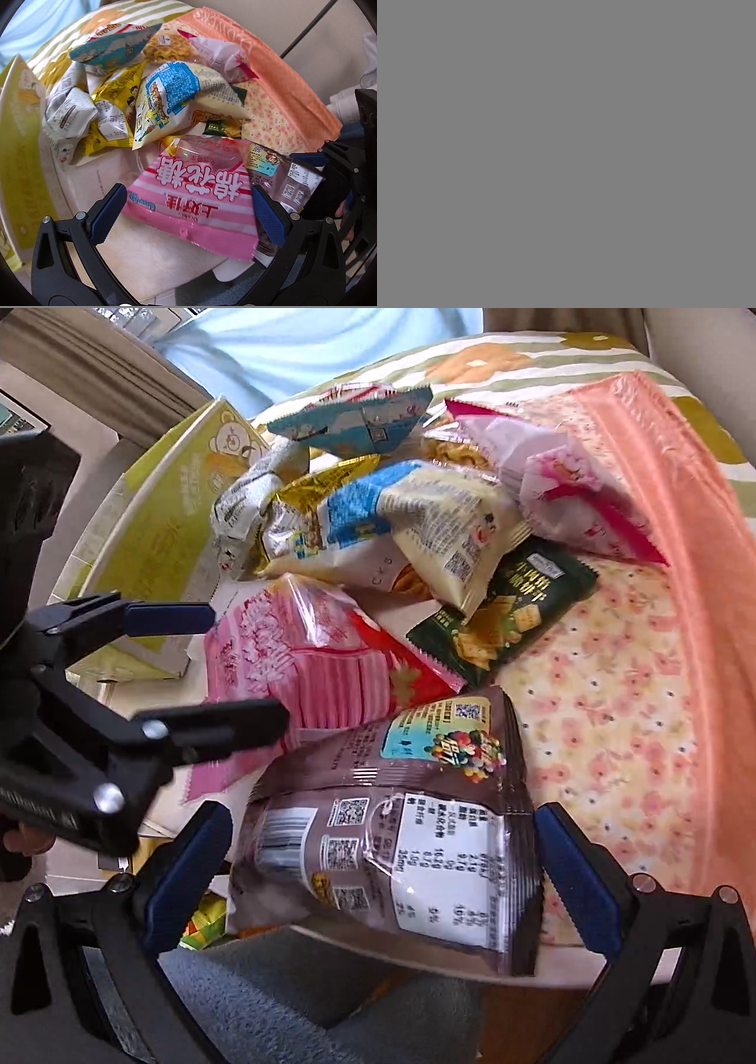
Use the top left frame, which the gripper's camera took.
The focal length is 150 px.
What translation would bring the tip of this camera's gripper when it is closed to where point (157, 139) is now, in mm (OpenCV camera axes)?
(-30, -41, 10)

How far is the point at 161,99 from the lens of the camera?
0.131 meters

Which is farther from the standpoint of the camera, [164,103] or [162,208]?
[164,103]

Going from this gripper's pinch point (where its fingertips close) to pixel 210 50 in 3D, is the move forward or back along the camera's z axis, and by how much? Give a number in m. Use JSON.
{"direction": "forward", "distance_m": 0.032}

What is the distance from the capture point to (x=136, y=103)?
0.156 m

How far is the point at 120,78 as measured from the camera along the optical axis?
0.452 ft

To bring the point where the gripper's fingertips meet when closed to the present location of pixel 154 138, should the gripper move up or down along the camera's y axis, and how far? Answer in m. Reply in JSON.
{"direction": "up", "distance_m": 0.042}

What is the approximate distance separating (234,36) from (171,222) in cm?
32.0

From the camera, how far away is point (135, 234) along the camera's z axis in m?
0.146

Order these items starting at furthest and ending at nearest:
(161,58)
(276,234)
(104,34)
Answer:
(161,58), (104,34), (276,234)

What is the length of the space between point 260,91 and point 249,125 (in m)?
0.077

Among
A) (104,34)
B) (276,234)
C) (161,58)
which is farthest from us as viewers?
(161,58)

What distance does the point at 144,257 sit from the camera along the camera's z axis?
0.138m

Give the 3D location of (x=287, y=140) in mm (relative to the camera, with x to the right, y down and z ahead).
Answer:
(171, -9, 211)

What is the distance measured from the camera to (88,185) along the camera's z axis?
143 millimetres

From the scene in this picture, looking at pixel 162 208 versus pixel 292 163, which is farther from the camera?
pixel 292 163

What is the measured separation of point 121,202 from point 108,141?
6.8 cm

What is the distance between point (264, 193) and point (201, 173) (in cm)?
5.2

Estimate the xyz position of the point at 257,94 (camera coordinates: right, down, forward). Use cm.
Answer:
(12.6, -9.3, 23.2)

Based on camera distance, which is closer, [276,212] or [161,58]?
[276,212]

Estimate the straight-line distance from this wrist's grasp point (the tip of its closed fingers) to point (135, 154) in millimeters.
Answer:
67

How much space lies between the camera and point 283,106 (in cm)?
20.3

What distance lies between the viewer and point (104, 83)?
13.5 centimetres

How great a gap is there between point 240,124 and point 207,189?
5.03 inches

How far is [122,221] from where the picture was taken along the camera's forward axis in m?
0.148

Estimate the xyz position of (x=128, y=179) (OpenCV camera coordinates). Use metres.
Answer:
(-0.066, 0.037, 0.148)

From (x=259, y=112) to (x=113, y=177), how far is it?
0.236m
